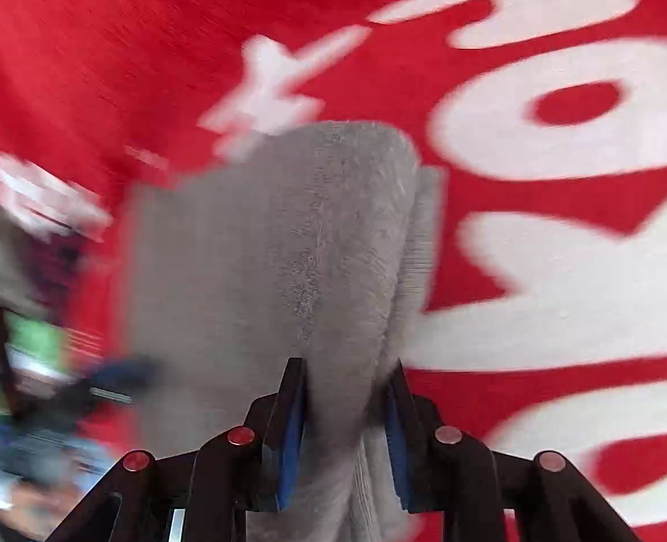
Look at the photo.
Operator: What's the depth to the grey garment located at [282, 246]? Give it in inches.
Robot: 5.4 in.
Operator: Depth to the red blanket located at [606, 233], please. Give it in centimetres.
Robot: 10.3 cm.
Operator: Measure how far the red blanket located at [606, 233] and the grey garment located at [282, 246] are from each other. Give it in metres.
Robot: 0.127 m.
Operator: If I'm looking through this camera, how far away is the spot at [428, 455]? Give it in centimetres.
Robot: 7.1 cm.
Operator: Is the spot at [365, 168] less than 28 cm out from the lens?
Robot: Yes.
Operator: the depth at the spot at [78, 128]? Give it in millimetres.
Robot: 316 mm.
